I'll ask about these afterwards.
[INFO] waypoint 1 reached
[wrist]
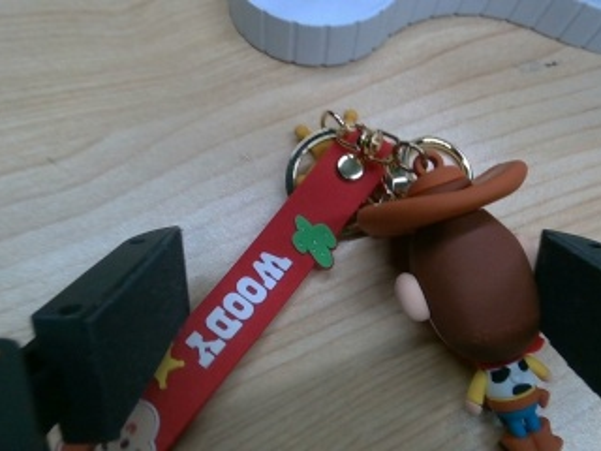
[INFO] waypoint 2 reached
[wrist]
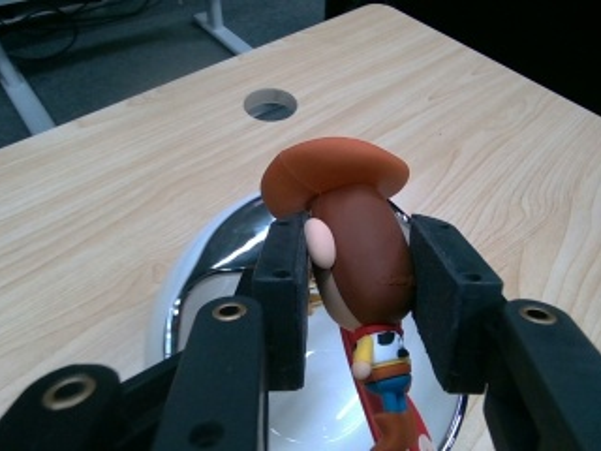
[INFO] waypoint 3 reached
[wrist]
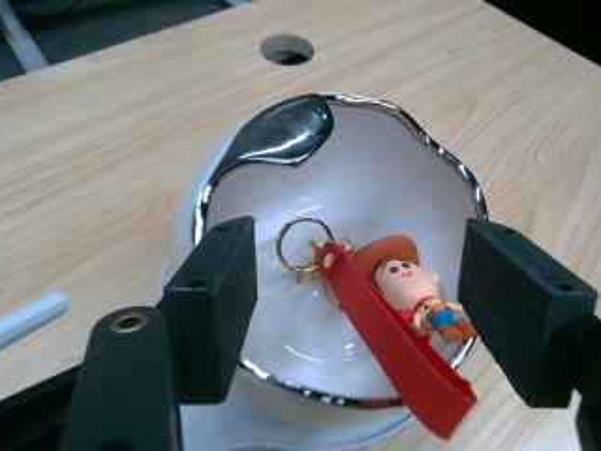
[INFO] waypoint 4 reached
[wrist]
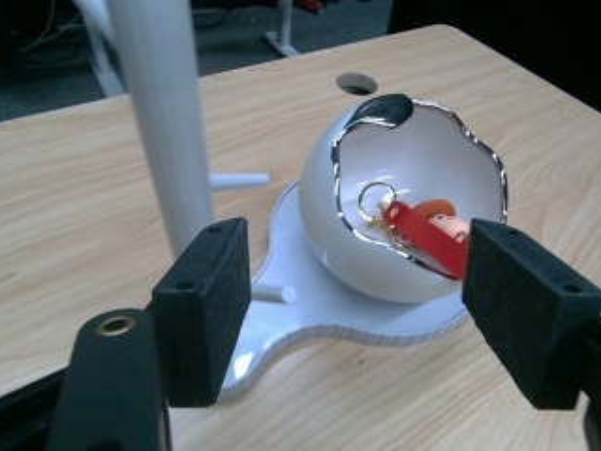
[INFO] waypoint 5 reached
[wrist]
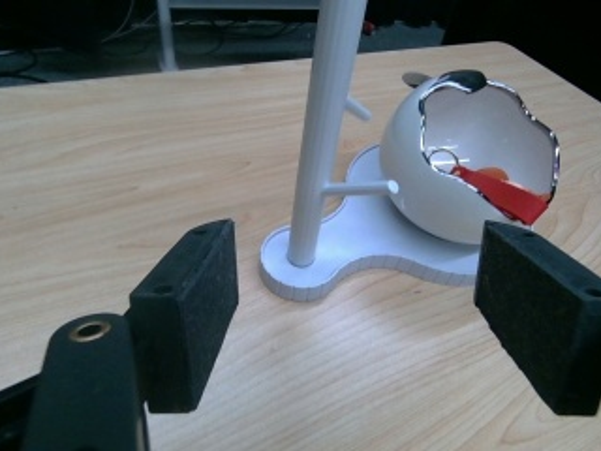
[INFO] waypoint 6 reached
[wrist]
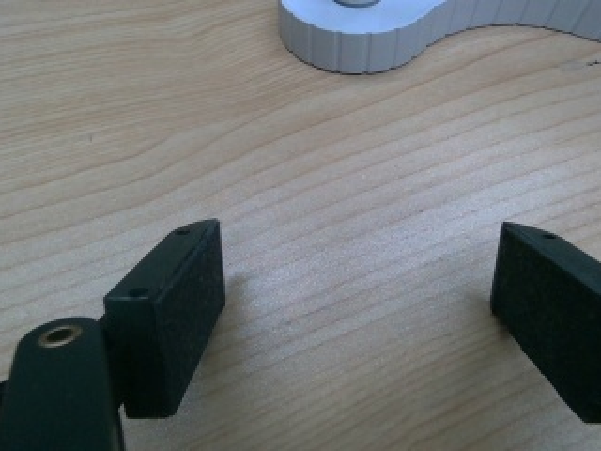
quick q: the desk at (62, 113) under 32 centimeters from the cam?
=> yes
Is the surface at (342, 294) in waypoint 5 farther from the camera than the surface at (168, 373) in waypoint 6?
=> yes
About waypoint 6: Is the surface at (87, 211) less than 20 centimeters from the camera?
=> yes
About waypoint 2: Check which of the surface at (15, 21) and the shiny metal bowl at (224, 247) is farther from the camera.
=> the surface at (15, 21)
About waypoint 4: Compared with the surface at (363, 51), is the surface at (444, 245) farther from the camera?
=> no
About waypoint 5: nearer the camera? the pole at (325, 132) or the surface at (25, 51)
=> the pole at (325, 132)
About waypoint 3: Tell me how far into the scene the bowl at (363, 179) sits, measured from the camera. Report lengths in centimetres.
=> ~20.8 centimeters
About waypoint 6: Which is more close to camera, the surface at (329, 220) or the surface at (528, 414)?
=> the surface at (528, 414)
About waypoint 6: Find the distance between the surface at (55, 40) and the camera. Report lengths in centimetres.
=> ~16.0 centimeters
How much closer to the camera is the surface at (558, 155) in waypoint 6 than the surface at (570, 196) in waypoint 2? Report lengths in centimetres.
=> 20.1 centimeters
